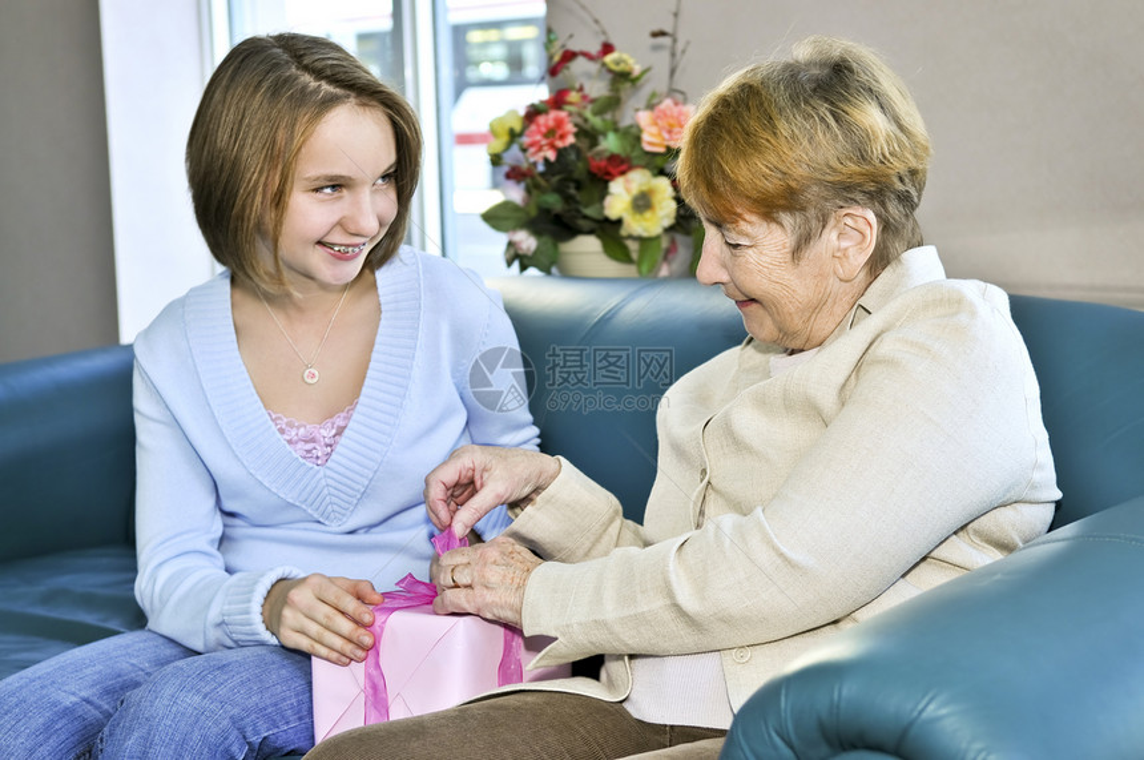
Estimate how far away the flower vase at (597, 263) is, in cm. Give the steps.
Edges: (558, 253), (637, 255)
Real span ≈ 14.6 cm
Span in pixels = √((637 - 558)² + (255 - 253)²) = 79 px
Focal length ≈ 1100 px
Distance = focal length × real span / span in pixels = 1100 × 14.6 / 79 = 203.3 cm
